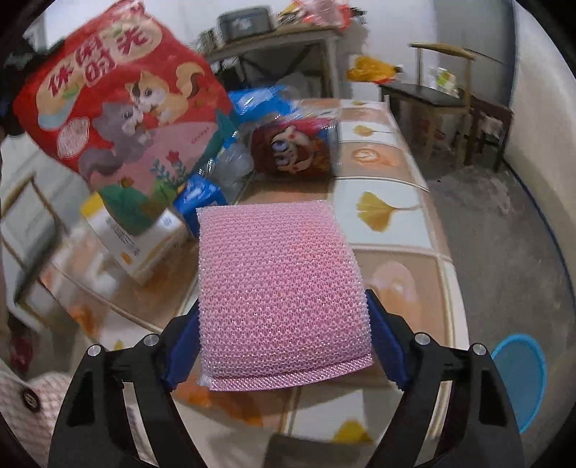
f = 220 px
Q1. The spot at pixel (x=240, y=94) farther than the spot at pixel (x=213, y=327) by?
A1. ~16.1 cm

Q2. Does the spot at pixel (x=369, y=410) lie beyond 7 cm of the camera? Write 1 for yes and 0 for no.
A2. 1

Q3. hey which is further back, the spot at pixel (x=406, y=124) or the spot at pixel (x=379, y=319)
A3. The spot at pixel (x=406, y=124)

Q4. what is distance of the spot at pixel (x=449, y=150) to the camera
A4. ~114.2 cm

Q5. Tell me how far into the scene the spot at pixel (x=246, y=178) sits, measured from the camera.
A5. ~27.6 cm

Q6. Judging from the image, how far is the spot at pixel (x=379, y=319) from the spot at pixel (x=213, y=327)?
A6. ~6.9 cm

Q7. Judging from the image, how far is the spot at pixel (x=246, y=178) from the spot at pixel (x=240, y=94)?
A7. ~11.4 cm

